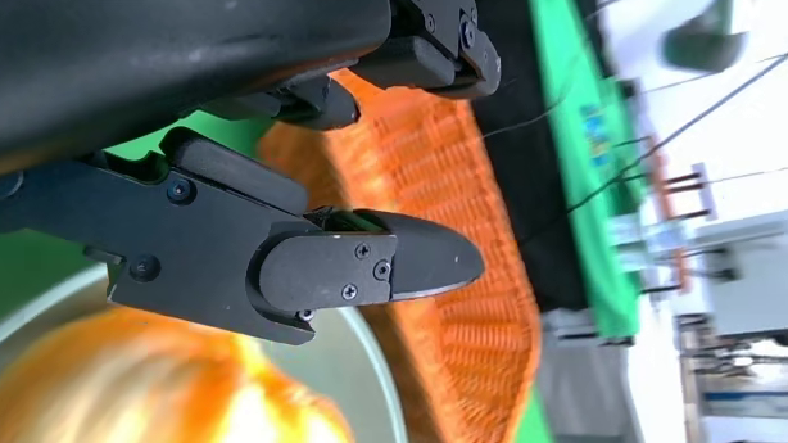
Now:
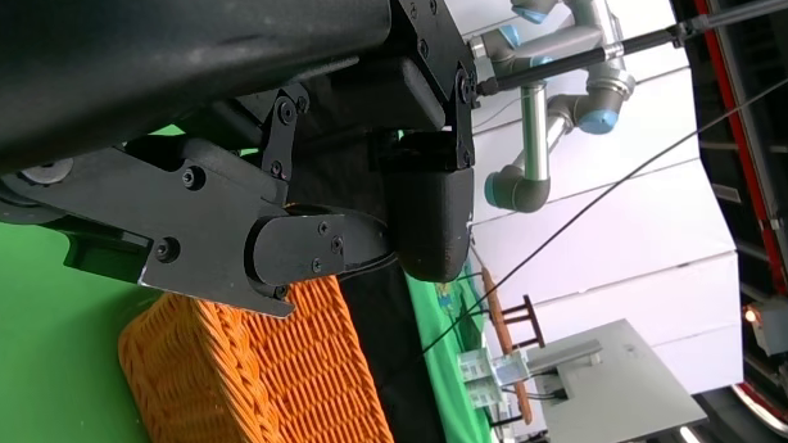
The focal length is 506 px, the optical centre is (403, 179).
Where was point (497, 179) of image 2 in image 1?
[677, 36]
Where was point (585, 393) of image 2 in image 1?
[761, 274]
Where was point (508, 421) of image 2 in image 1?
[662, 290]
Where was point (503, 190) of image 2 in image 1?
[683, 48]
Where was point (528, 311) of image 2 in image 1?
[698, 180]
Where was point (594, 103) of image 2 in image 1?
out of view
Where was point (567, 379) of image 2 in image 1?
[741, 259]
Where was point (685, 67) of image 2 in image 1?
out of view
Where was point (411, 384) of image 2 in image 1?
[555, 241]
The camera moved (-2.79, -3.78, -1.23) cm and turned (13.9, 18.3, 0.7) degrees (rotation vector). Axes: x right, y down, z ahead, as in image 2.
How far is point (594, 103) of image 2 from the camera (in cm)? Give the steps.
Same point in image 1: out of view, so can't triangulate
Estimated depth ≈ 159.1 cm
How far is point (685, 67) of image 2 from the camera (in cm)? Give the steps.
Same point in image 1: out of view, so can't triangulate
Estimated depth ≈ 182.7 cm
